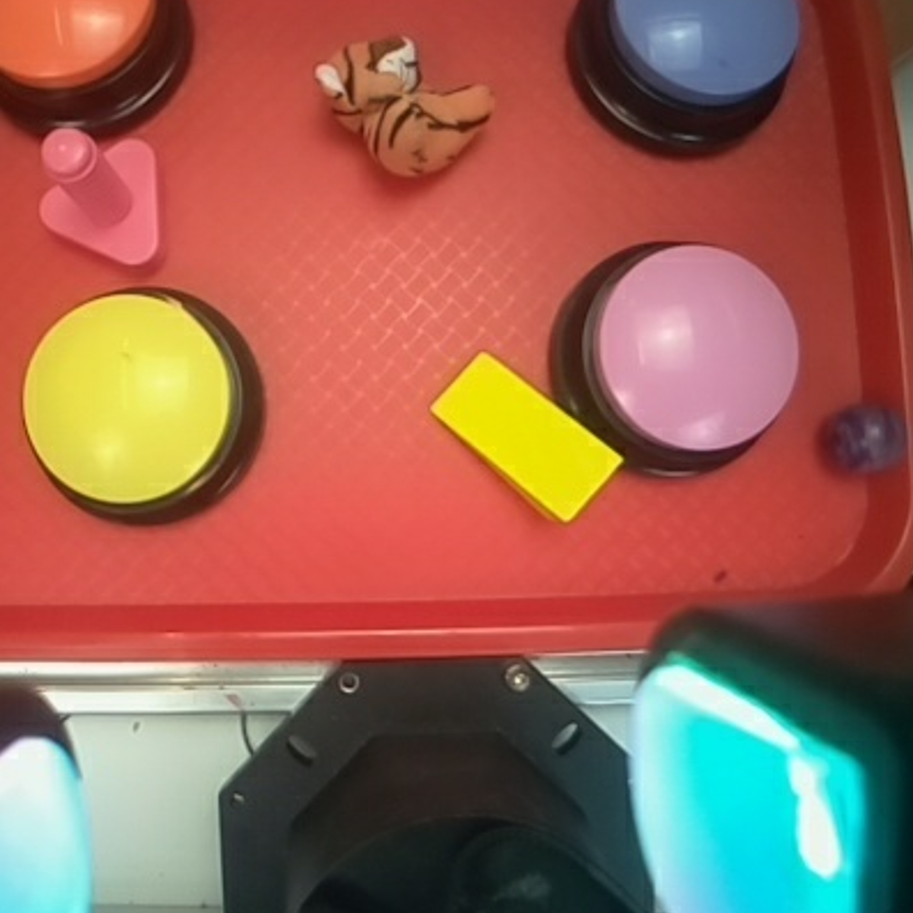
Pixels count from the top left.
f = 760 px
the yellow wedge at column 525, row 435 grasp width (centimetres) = 3
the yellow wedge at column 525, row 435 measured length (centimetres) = 7
